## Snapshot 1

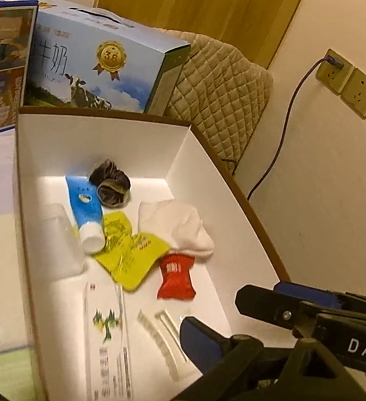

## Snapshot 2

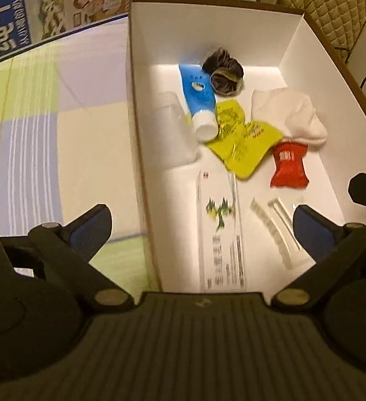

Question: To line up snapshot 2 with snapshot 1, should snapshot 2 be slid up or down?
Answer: Down

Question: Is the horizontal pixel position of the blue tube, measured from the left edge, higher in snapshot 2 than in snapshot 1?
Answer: Yes

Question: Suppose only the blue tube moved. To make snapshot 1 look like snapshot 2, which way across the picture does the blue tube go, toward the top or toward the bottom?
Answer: Toward the top

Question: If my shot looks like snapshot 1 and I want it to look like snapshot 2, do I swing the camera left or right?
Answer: Left

